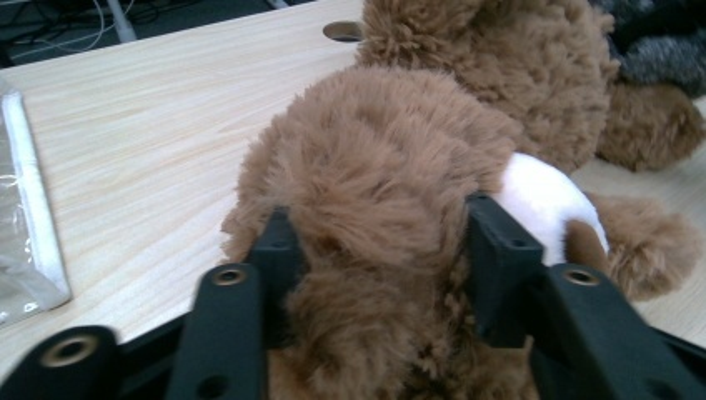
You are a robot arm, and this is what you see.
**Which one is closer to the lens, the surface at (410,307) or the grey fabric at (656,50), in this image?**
The surface at (410,307) is in front.

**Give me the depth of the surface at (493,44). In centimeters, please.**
It's 16.9 centimeters away.

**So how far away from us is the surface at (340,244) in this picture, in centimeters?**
It's 8.3 centimeters away.

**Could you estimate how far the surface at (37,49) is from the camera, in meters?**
Looks like 1.525 meters.

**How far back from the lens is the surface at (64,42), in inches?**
Its depth is about 62.0 inches.

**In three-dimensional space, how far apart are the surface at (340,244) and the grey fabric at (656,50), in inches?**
Around 9.4 inches, point to point.

